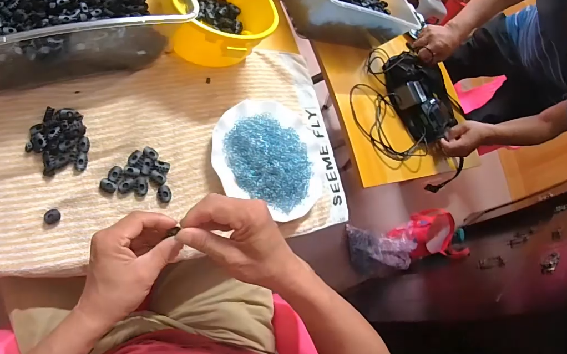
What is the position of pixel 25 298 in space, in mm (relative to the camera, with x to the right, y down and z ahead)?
(-324, 165, 329)

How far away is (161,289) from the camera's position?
1.590ft

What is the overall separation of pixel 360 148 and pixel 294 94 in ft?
0.55

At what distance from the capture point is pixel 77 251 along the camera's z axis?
0.34m

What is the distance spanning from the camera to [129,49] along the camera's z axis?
1.261 feet

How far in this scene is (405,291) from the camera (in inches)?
48.26

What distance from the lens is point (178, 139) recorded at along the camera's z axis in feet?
1.49

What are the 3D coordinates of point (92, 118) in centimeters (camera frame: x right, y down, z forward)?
(-24.8, -7.9, 39.5)

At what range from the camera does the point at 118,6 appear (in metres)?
0.42

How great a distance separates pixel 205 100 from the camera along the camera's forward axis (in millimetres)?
496

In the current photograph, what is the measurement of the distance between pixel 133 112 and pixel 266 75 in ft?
0.81

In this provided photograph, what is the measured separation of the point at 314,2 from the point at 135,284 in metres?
0.55

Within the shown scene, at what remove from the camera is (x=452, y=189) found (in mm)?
1720

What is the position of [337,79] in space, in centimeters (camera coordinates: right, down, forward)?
(11.9, -20.0, 69.0)

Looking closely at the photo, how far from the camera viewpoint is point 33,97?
1.124 ft
